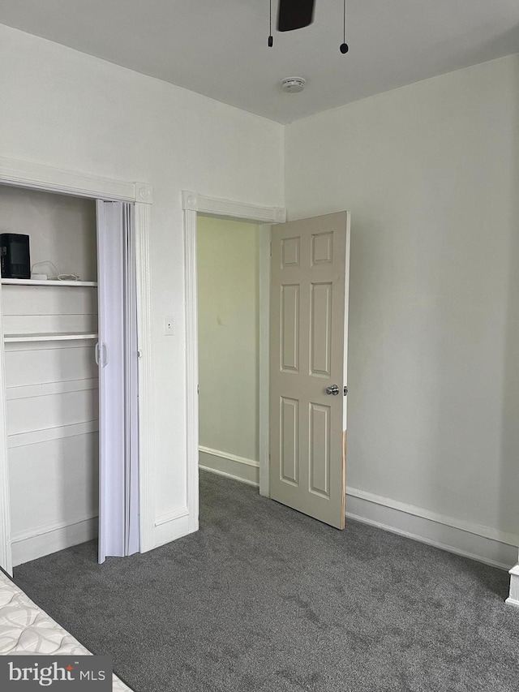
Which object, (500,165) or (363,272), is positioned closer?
(500,165)

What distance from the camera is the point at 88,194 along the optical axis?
2.99m

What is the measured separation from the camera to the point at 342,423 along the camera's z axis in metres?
3.54

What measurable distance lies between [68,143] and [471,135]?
2.25 meters

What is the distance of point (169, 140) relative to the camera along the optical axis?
3346 millimetres

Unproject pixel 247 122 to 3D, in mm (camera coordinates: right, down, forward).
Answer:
(-83, -1574, 3818)

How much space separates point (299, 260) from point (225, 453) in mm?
1901

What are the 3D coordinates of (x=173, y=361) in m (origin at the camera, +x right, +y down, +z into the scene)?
(-0.55, 0.10, 3.44)

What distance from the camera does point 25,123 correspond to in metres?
2.72

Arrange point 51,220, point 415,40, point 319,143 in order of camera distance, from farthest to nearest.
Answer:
1. point 319,143
2. point 51,220
3. point 415,40

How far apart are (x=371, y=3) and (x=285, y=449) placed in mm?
2818

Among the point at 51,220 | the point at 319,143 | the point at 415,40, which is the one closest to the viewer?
the point at 415,40

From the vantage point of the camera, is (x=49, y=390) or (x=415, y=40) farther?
(x=49, y=390)

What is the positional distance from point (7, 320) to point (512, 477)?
2997mm

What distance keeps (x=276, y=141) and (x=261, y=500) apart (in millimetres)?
2718

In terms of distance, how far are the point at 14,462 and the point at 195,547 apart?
1194mm

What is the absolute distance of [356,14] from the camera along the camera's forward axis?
251 cm

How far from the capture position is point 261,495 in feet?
14.0

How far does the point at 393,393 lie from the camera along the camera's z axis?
11.7 ft

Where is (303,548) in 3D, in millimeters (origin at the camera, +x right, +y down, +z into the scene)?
(272, 1244, 3334)

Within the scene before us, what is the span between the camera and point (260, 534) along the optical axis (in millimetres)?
3543

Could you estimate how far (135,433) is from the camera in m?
3.22

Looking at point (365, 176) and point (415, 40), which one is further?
point (365, 176)
